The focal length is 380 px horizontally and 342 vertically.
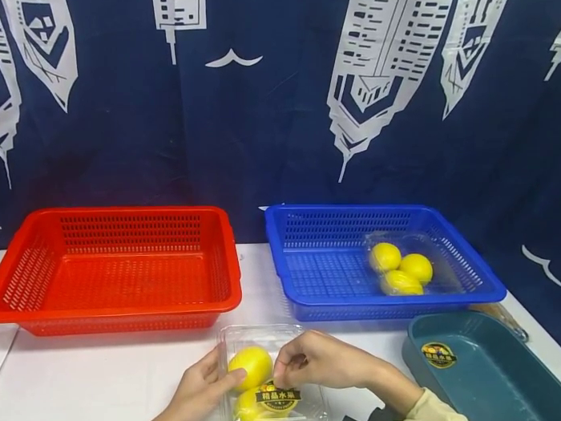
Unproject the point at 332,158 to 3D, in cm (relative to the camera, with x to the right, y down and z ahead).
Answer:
(8.8, -9.9, 69.3)

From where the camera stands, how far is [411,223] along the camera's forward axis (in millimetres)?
793

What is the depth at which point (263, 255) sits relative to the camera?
0.764m

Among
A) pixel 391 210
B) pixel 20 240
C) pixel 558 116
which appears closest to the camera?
pixel 20 240

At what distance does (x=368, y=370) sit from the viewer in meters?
0.399

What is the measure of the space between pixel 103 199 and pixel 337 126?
42.5 centimetres

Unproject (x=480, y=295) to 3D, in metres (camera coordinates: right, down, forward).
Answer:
(0.321, 0.154, 0.648)

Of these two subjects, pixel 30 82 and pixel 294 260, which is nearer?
pixel 30 82

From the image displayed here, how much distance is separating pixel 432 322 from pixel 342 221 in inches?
9.98

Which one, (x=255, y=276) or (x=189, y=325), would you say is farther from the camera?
(x=255, y=276)

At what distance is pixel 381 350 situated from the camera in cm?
60.0

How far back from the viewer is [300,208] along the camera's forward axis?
2.434 feet

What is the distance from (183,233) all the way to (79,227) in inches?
7.43

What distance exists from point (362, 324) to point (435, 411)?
28.4 cm

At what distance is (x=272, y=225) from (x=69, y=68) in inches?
15.70

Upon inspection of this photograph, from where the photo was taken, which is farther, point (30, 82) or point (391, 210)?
point (391, 210)

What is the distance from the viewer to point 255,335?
0.517m

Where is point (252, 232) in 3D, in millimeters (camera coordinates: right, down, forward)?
(-56, 50, 757)

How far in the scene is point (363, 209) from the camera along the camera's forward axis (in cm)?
76.8

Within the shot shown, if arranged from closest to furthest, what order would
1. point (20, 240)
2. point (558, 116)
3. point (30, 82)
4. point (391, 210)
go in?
point (30, 82) < point (20, 240) < point (558, 116) < point (391, 210)

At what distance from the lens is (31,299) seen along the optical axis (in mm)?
541

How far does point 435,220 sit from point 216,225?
42.2 centimetres

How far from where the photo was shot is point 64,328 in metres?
0.501
